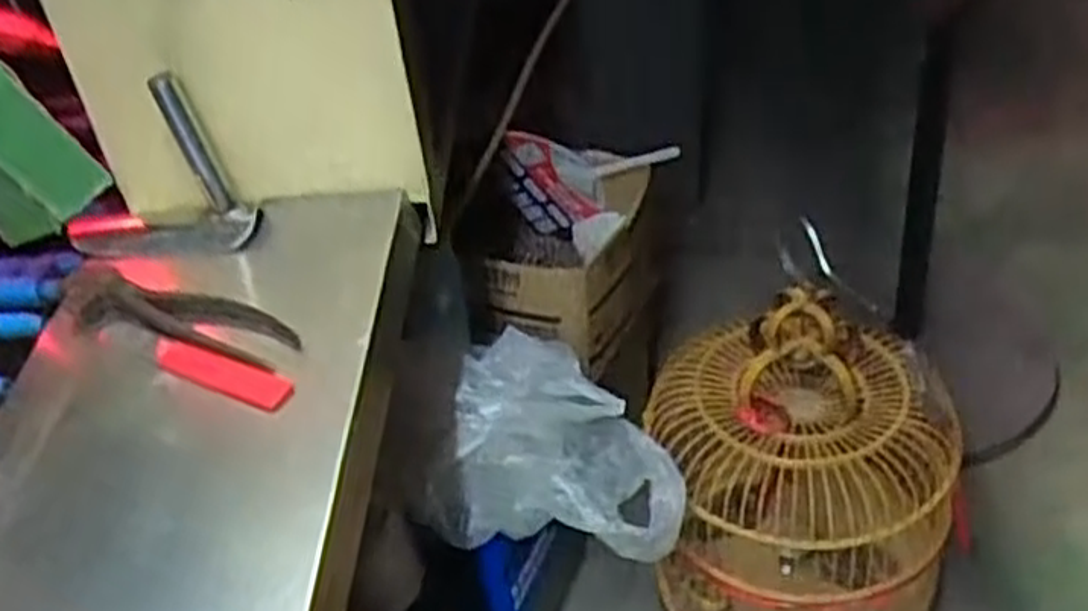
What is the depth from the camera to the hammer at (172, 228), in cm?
74.9
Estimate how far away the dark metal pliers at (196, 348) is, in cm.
68.8
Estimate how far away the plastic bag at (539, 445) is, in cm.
100.0
